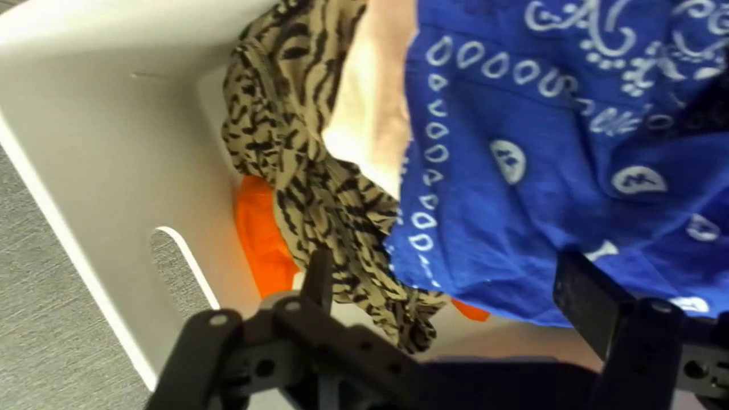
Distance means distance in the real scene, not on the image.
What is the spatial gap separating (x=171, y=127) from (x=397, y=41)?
0.157 metres

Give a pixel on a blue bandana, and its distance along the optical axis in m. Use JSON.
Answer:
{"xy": [547, 188], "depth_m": 0.140}

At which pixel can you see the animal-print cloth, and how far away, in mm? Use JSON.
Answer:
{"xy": [307, 177], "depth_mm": 239}

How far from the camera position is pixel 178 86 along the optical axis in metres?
0.268

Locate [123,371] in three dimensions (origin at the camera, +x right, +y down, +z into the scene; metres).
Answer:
(-0.673, 0.453, 1.160)

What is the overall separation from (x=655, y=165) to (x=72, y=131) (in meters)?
0.225

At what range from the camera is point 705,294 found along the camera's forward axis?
0.136 metres

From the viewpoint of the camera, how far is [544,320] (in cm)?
17.4

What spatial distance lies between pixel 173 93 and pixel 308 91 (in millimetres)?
107

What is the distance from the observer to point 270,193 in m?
0.261

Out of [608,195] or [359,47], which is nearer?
[608,195]

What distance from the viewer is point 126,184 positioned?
204mm

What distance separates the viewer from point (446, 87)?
14.3 cm

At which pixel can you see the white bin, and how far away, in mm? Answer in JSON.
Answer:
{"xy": [131, 113], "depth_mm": 221}

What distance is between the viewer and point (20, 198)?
104.5cm

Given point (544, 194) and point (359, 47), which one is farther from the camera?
point (359, 47)

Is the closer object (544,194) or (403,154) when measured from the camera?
(544,194)

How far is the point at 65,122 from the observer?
0.591 ft

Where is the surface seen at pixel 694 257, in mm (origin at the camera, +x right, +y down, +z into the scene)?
(105, 16, 134)

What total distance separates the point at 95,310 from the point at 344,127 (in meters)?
1.209
